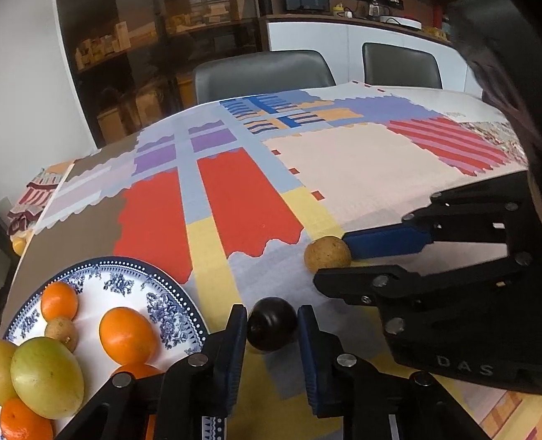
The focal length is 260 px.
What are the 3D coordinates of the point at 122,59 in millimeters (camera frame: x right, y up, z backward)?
(-650, 735, -830)

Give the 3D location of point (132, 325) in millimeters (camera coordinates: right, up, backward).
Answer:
(-72, -53, -110)

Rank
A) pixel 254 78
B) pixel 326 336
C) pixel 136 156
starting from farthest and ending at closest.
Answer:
1. pixel 254 78
2. pixel 136 156
3. pixel 326 336

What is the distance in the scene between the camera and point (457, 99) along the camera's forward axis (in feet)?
1.907

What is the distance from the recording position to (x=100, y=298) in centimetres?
14.9

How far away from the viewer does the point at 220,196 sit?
0.235m

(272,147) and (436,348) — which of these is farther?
(272,147)

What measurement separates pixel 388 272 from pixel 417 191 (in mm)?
157

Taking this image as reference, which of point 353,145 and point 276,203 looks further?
point 353,145

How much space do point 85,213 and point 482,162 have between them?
531mm

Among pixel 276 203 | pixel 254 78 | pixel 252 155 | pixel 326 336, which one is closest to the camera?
pixel 326 336

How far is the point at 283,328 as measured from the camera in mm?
111

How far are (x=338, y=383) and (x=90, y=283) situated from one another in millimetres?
185

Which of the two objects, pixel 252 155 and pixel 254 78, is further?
pixel 254 78

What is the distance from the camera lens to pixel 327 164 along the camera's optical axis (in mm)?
263

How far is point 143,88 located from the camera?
3.167ft

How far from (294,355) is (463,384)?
3.94 inches

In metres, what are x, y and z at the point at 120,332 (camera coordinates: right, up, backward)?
(-0.077, -0.055, -0.105)

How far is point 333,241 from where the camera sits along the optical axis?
0.473 ft

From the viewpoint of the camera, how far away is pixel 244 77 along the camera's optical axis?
54.8 cm

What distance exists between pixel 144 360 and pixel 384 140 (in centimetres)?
34.7

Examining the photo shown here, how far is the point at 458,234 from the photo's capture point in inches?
4.48
